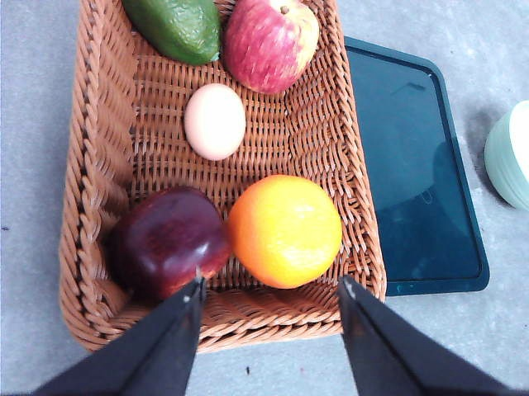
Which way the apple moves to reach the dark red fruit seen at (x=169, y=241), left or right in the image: left.
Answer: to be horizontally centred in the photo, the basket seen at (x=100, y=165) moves right.
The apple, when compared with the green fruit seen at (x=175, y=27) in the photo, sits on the right.
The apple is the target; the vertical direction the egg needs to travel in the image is up.
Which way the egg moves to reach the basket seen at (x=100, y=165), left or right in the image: left.
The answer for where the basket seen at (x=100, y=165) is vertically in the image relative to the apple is down.
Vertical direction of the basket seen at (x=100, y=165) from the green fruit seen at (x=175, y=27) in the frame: down
